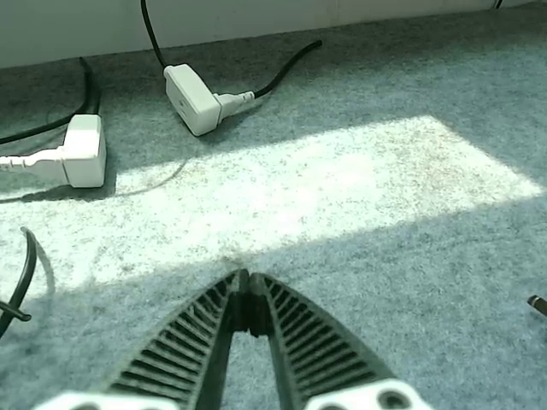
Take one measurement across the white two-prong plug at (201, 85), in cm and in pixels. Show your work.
Physical size ≈ 4.9 cm
Opposite edges: (185, 64), (225, 116)
Size in the image = √((225 − 185)² + (116 − 64)²) = 66 px
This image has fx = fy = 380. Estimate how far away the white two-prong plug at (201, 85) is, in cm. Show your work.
Depth = focal length × physical size ÷ size in the image = 380 × 4.9 ÷ 66 = 28.2 cm
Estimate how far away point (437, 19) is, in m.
0.45
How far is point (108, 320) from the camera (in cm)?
20.1
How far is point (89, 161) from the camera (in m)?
0.25
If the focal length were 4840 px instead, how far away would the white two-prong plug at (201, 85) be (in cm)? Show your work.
Depth = focal length × physical size ÷ size in the image = 4840 × 4.9 ÷ 66 = 359.3 cm
